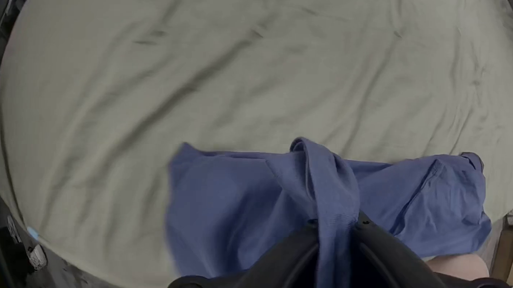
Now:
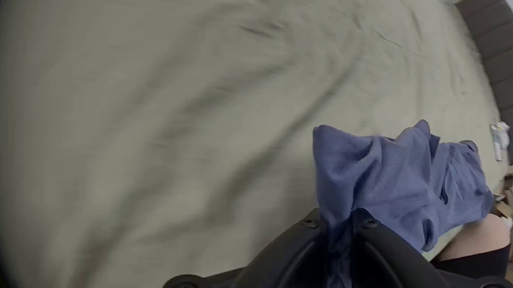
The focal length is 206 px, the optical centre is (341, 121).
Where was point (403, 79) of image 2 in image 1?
[327, 57]
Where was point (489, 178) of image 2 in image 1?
[500, 200]
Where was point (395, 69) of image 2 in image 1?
[314, 44]
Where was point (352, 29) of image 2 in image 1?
[252, 4]
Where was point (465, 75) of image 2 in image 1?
[489, 59]
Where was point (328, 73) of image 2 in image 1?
[193, 60]
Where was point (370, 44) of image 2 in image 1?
[275, 17]
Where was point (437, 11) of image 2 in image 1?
out of view
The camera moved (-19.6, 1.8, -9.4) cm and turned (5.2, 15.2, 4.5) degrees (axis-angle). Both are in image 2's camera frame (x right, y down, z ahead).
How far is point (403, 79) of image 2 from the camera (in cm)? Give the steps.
Same point in image 1: (327, 57)
Lens distortion: small
Without the rotation = (327, 57) rotated by (-5.2, -15.2, -4.5) degrees = (266, 78)
Shift in x = 266 - 403 = -137 px
Pixels from centre = 266 - 341 = -75 px
Depth = (focal length * move right - pixels from centre * move ahead) / shift = (206 * (-19.6) - (-75) * (-9.4)) / (-137) = (-4037.6 - 705) / (-137) = -4742.6 / (-137) = 34.6 cm
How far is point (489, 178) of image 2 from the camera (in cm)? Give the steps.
Same point in image 1: (500, 200)
Lens distortion: too large to triangulate
Depth ≈ 56.6 cm
